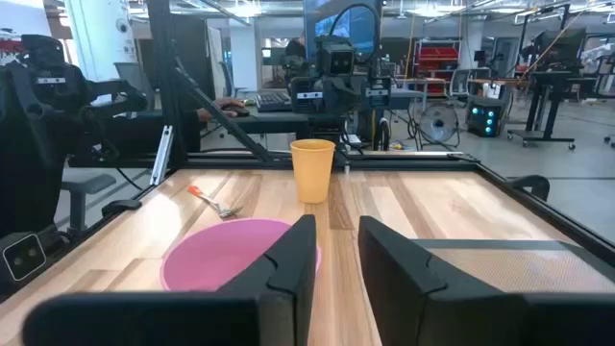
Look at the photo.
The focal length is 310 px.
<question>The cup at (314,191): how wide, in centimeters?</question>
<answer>I'd say 6.7 centimeters.</answer>
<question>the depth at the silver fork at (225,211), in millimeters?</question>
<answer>Around 546 millimeters.</answer>
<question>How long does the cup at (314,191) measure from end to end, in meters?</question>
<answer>0.121 meters end to end.</answer>
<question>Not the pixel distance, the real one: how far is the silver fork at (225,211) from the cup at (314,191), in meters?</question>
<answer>roughly 0.162 meters</answer>
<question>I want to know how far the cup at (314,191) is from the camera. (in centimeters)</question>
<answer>It's 57.4 centimeters away.</answer>
